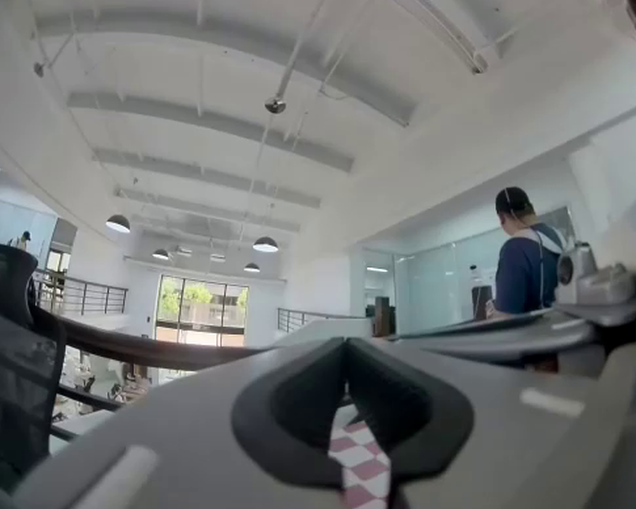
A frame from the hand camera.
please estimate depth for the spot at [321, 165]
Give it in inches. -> 138.5
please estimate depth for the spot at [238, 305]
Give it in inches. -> 223.1
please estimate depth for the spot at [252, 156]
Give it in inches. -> 132.3
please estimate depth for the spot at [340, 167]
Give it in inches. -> 135.8
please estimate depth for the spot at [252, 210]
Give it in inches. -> 192.1
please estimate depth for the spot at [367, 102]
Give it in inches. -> 79.1
